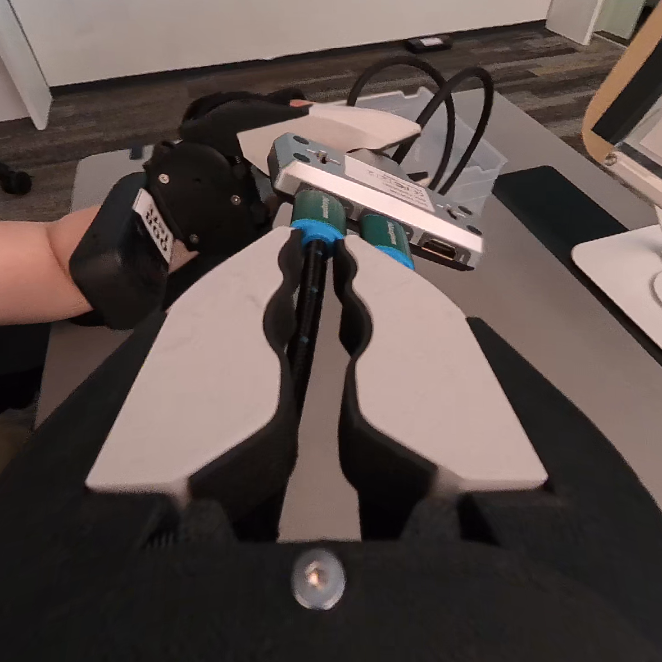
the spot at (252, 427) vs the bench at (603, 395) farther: the bench at (603, 395)
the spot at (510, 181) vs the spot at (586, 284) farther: the spot at (510, 181)
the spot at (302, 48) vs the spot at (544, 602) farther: the spot at (302, 48)
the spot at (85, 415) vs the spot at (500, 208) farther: the spot at (500, 208)
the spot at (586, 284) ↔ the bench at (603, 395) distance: 14.7cm
